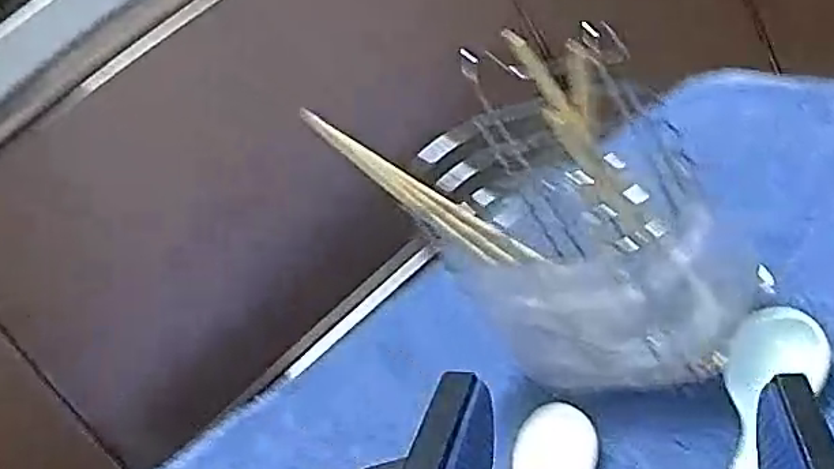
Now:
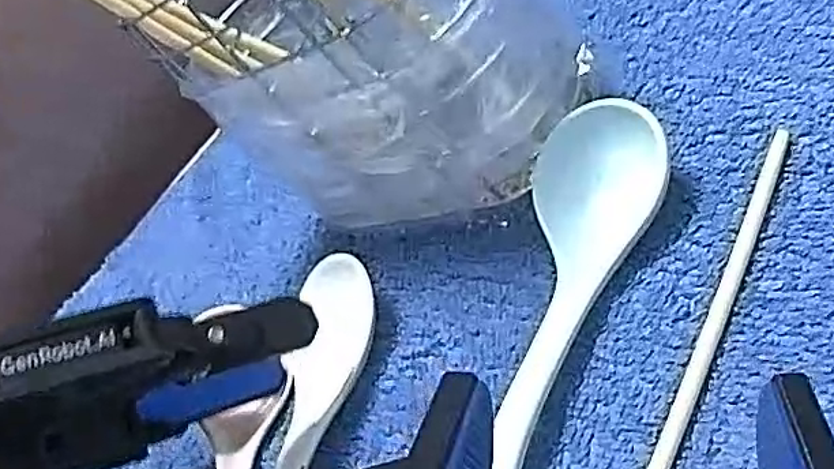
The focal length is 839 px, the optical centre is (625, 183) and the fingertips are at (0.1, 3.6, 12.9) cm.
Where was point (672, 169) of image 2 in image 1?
[829, 361]
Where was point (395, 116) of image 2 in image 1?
[635, 309]
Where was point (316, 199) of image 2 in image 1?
[538, 362]
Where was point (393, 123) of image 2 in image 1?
[631, 313]
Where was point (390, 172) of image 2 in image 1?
[615, 349]
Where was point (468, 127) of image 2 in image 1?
[683, 322]
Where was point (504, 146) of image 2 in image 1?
[703, 337]
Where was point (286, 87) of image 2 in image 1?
[547, 280]
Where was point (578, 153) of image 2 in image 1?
[760, 346]
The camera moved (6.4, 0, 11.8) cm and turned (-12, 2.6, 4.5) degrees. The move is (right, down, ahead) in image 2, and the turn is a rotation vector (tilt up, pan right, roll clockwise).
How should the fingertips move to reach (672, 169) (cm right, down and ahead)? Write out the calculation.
Match in image 1: (829, 361)
Lens distortion: too large to triangulate
Estimated depth ≈ 28.3 cm
Right of the camera = (x - centre x) × depth / focal length = (672 - 625) × 28.3 / 839 = 1.6 cm
Down from the camera = (y - centre y) × depth / focal length = (169 - 183) × 28.3 / 839 = -0.5 cm
From the fingertips = (right, down, depth) - fingertips = (1.6, -0.5, 28.3) - (0.1, 3.6, 12.9) = (1.5, -4.1, 15.4) cm
Between the fingers? no
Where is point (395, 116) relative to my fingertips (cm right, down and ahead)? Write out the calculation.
Match in image 1: (635, 309)
Lens distortion: small
Without the rotation = (635, 309) rotated by (12, -2.6, -4.5) degrees = (600, 133)
Parallax in x = 600 - 395 = 205 px
Pixels from centre = 600 - 625 = -25 px
Depth = (focal length × move right - pixels from centre × move ahead) / parallax = (839 × 6.4 - (-25) × 11.8) / 205 = (5369.6 - (-295)) / 205 = 5664.6 / 205 = 27.6 cm
Right of the camera ≈ -7.8 cm
Down from the camera ≈ -2.3 cm
From the fingertips = (right, down, depth) - fingertips = (-7.8, -2.3, 27.6) - (0.1, 3.6, 12.9) = (-7.9, -5.9, 14.7) cm
Between the fingers? no
